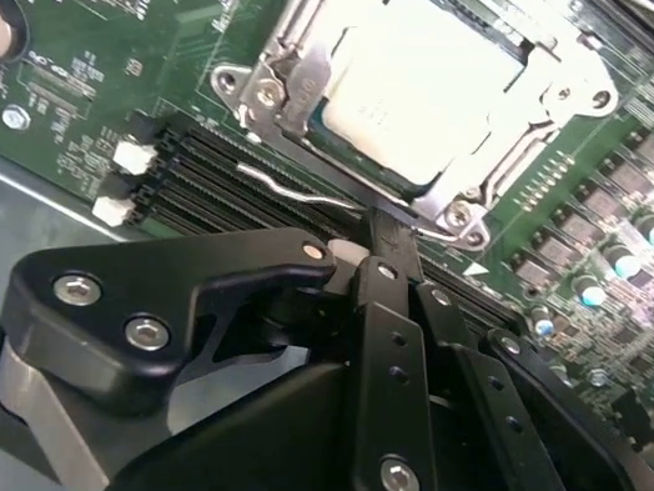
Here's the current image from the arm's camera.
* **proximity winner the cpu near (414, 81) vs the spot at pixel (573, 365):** The cpu near (414, 81).
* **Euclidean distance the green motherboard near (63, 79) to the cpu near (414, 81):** 10.7 centimetres.
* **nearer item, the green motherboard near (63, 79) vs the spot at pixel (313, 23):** The spot at pixel (313, 23).
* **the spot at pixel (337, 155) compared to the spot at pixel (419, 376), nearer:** The spot at pixel (419, 376).
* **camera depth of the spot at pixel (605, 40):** 13.5 centimetres.
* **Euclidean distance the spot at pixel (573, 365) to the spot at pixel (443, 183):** 10.2 centimetres.
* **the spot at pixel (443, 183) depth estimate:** 15.3 centimetres.
